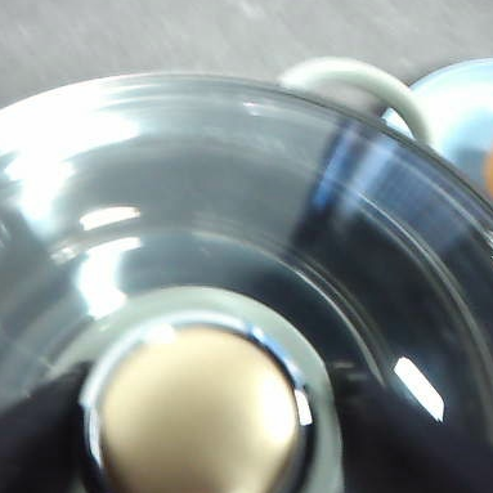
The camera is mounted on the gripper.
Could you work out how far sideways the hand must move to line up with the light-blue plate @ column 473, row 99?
0.16 metres to the right
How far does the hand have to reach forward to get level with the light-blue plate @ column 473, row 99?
0.26 metres
